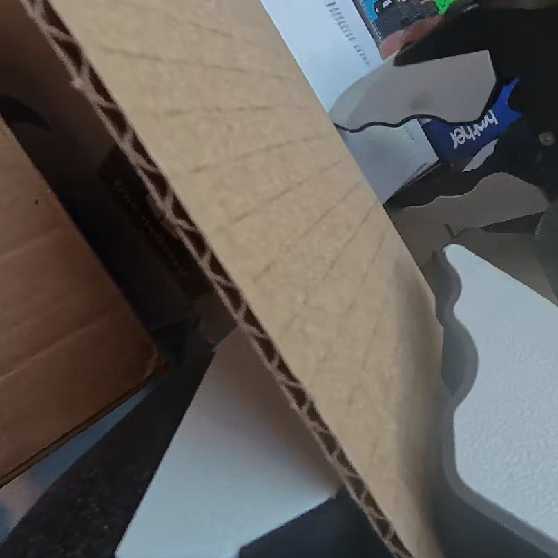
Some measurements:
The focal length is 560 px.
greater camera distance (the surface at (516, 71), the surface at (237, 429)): The surface at (516, 71).
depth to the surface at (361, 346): 8.6 cm.
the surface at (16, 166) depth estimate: 25.8 cm.
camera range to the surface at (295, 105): 11.0 cm.
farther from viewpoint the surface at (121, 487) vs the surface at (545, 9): The surface at (545, 9).
